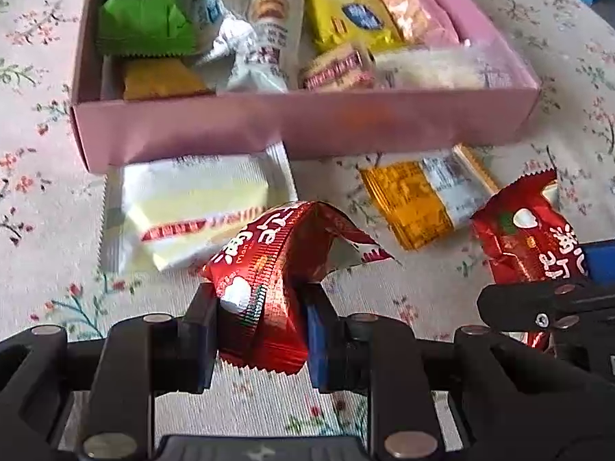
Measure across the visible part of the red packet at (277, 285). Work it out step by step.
Physical size ≈ 5.5 cm
Edge pixels: (222, 354), (338, 211)
Size in pixels = √((338 - 222)² + (354 - 211)²) = 184 px
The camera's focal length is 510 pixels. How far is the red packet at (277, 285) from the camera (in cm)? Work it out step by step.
Distance = focal length · physical size / size in pixels = 510 · 5.5 / 184 = 15.2 cm
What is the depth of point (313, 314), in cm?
12.0
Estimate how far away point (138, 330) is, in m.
0.095
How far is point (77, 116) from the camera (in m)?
0.212
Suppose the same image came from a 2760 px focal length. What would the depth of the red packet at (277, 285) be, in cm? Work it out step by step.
Distance = focal length · physical size / size in pixels = 2760 · 5.5 / 184 = 82.5 cm
